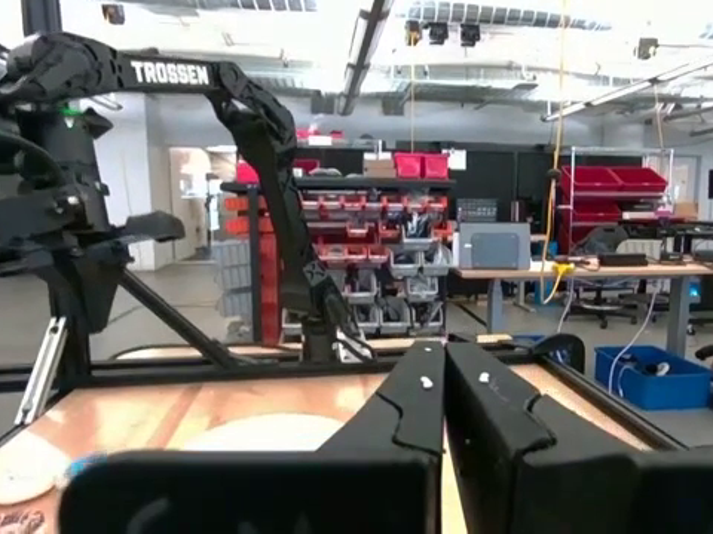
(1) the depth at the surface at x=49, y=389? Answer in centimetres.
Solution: 65.0 centimetres
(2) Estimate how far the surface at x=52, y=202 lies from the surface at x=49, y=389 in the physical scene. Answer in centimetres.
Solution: 34.5 centimetres
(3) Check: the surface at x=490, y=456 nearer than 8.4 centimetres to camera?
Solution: yes
